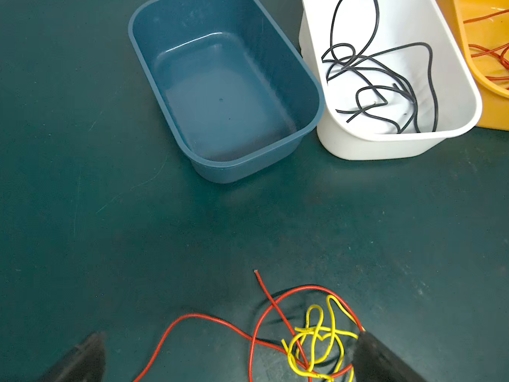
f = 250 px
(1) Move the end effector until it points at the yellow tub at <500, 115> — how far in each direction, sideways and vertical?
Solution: 32.7 centimeters to the right, 4.2 centimeters up.
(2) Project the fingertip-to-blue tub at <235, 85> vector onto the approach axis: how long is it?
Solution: Approximately 32.1 centimeters.
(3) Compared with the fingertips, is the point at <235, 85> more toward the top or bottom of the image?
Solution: Top.
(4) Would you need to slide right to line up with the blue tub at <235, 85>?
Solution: Yes.
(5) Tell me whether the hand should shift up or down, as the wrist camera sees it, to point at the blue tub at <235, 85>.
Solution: Up.
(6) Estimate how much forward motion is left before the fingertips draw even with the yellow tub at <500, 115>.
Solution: Approximately 24.3 centimeters.
